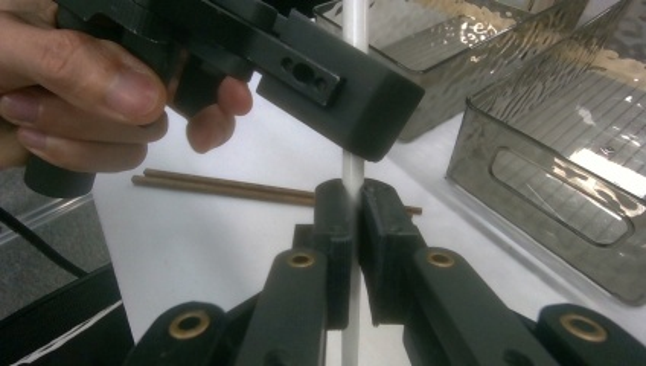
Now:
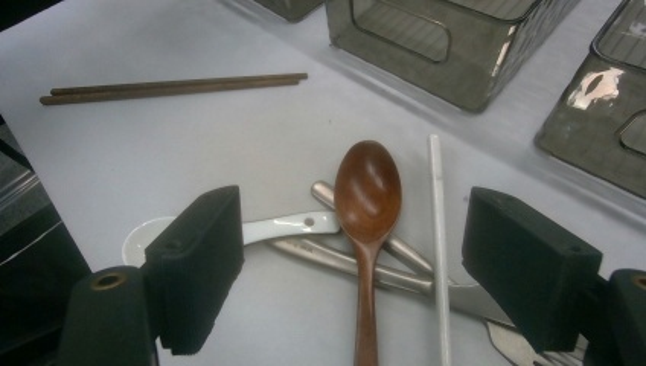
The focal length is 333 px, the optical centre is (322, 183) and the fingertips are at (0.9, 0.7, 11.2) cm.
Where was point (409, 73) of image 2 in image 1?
[547, 238]
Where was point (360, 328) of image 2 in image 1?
out of view
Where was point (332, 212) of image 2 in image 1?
out of view
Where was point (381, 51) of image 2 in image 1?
[514, 204]
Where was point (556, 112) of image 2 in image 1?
out of view
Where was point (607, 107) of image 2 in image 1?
out of view
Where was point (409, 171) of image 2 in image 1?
out of view
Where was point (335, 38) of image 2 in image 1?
[451, 171]
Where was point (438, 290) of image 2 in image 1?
out of view
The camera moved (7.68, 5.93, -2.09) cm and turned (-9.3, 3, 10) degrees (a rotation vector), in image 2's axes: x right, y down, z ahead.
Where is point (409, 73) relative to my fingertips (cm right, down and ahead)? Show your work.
Same point in image 1: (547, 238)
Lens distortion: small
Without the rotation = (547, 238) rotated by (9.3, -3, -10) degrees = (523, 146)
Shift in x = 523 - 409 = 114 px
Pixels from centre = 523 - 322 = 201 px
Depth = (focal length × move right - pixels from centre × move ahead) / shift = (333 × 7.68 - 201 × (-2.09)) / 114 = (2557.44 - (-420.09)) / 114 = 2977.53 / 114 = 26.1 cm
Right of the camera = (x - centre x) × depth / focal length = (409 - 322) × 26.1 / 333 = 6.8 cm
Down from the camera = (y - centre y) × depth / focal length = (73 - 183) × 26.1 / 333 = -8.6 cm
From the fingertips = (right, down, depth) - fingertips = (6.8, -8.6, 26.1) - (0.9, 0.7, 11.2) = (5.9, -9.3, 14.9) cm
Between the fingers? no
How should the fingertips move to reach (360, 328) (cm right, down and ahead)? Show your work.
Same point in image 1: out of view, so can't triangulate
Depth by eye ≈ 17.3 cm
Right of the camera = (x - centre x) × depth / focal length = (360 - 322) × 17.3 / 333 = 2.0 cm
Down from the camera = (y - centre y) × depth / focal length = (328 - 183) × 17.3 / 333 = 7.5 cm
From the fingertips = (right, down, depth) - fingertips = (2.0, 7.5, 17.3) - (0.9, 0.7, 11.2) = (1.1, 6.8, 6.1) cm
Between the fingers? no
